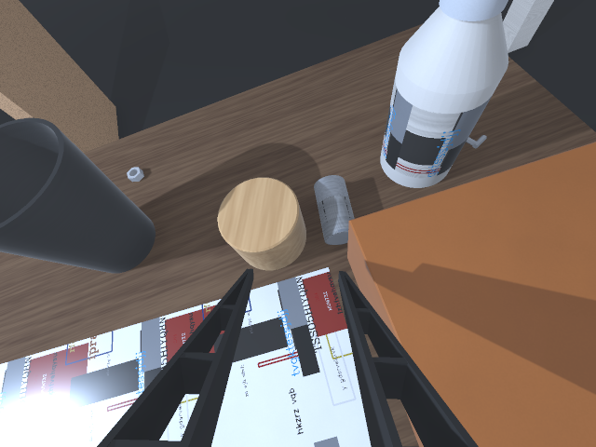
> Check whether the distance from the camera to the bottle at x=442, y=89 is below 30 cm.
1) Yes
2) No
1
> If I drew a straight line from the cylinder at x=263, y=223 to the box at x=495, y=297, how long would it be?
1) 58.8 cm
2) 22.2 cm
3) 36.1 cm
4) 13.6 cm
4
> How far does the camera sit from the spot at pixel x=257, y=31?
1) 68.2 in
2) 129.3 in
1
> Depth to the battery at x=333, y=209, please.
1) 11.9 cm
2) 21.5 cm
2
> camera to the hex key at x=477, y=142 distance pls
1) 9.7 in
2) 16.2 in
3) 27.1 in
1
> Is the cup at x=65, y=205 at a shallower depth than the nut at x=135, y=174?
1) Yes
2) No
1
